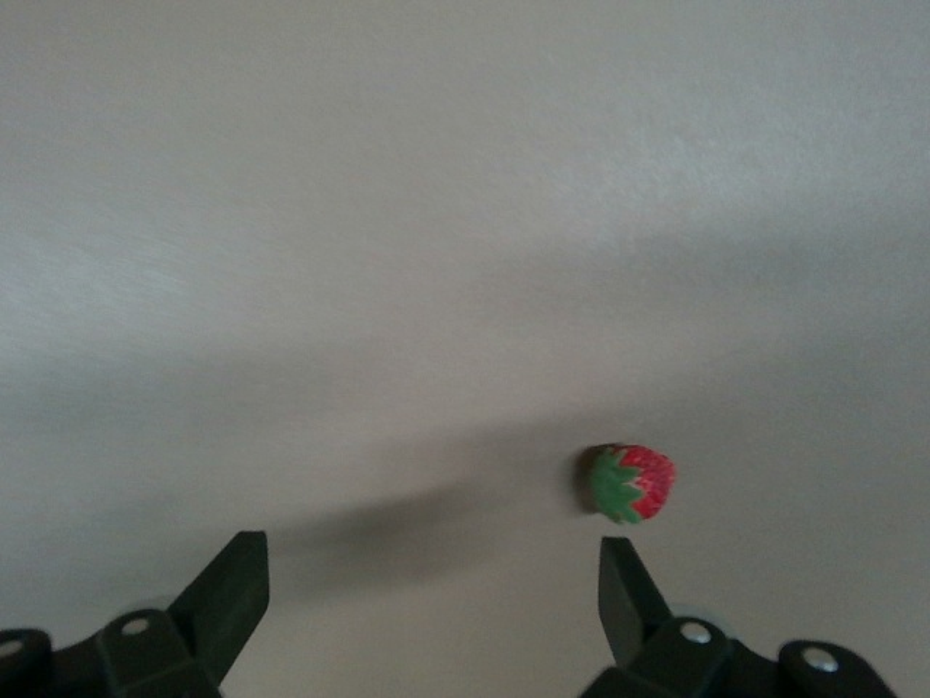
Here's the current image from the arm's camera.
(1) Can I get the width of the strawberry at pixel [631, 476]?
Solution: roughly 30 millimetres
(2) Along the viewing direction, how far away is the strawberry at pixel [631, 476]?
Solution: roughly 218 millimetres
